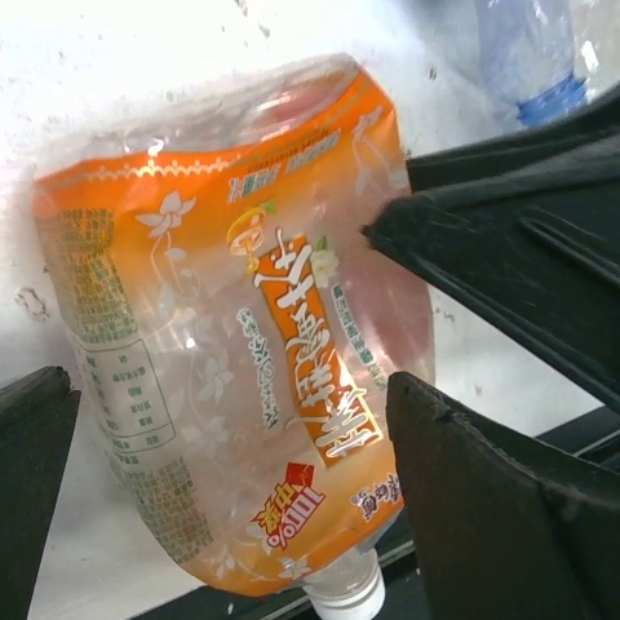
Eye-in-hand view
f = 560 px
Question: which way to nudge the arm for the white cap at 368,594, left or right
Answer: right

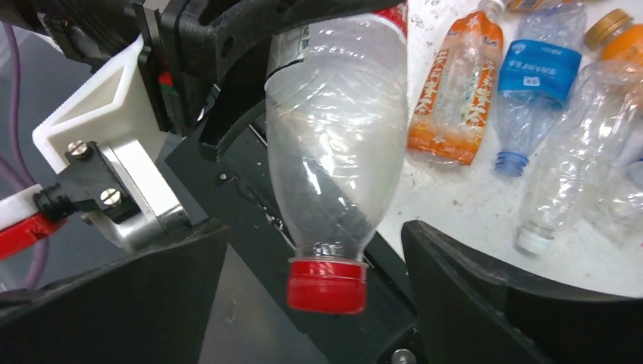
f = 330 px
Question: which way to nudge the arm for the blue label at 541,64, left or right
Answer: right

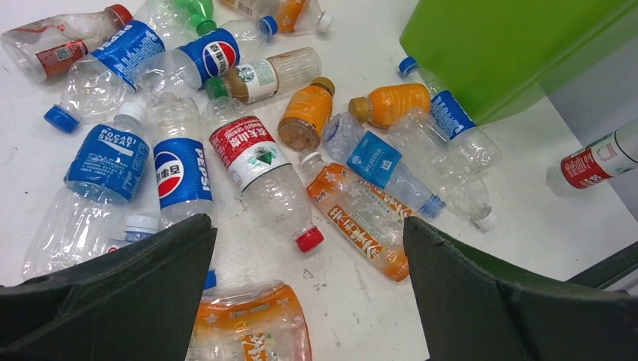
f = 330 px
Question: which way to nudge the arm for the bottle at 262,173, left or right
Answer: left

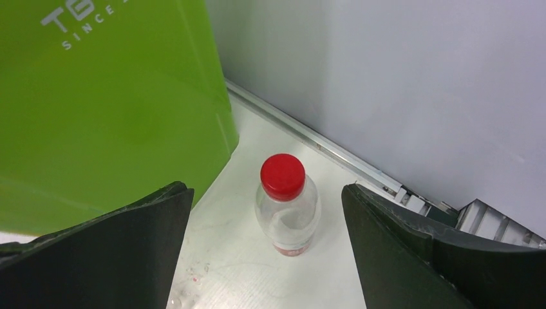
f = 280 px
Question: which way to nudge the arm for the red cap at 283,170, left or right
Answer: right

